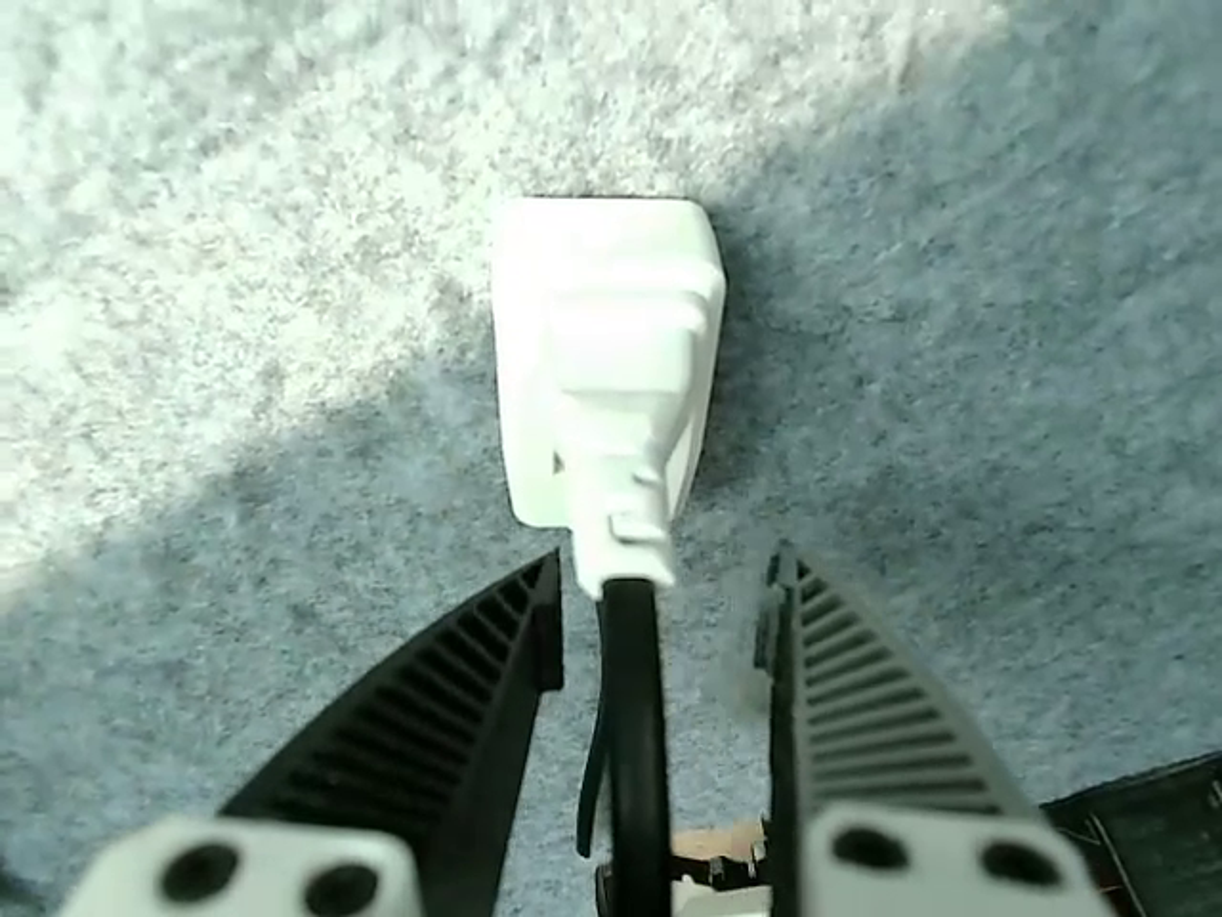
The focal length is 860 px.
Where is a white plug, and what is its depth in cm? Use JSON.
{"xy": [608, 285], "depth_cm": 10.3}
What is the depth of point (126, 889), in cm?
6.8
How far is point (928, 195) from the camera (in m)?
0.122
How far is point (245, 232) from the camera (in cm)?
12.1
